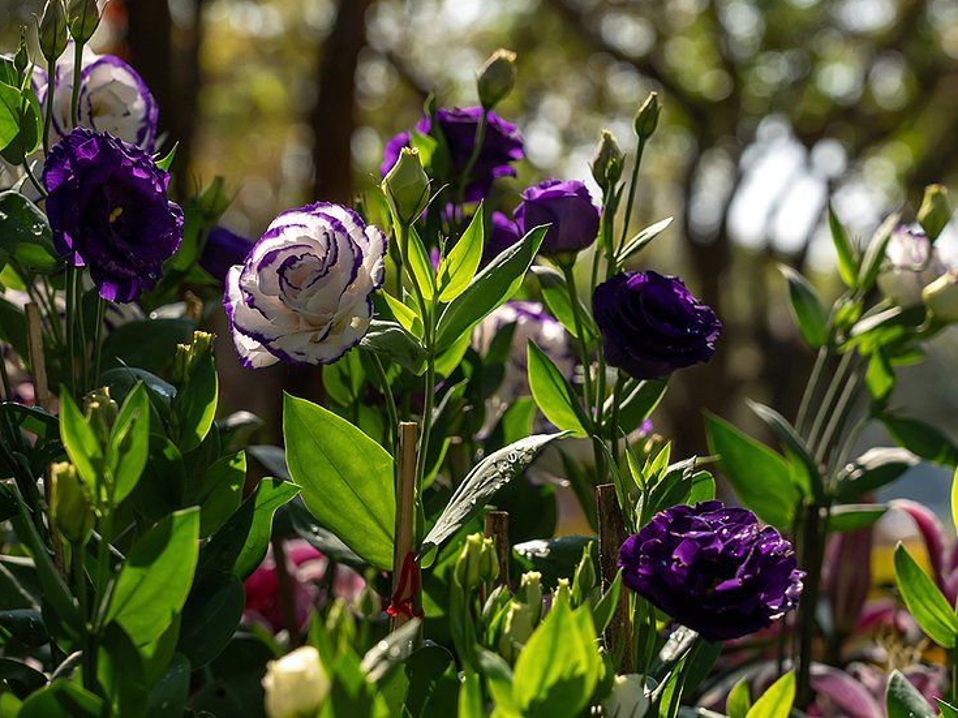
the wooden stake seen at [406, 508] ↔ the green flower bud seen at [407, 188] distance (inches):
5
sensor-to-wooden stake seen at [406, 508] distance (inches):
30
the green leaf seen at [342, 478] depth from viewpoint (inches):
32
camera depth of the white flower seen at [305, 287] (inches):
30
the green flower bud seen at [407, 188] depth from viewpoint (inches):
31
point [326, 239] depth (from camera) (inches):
30
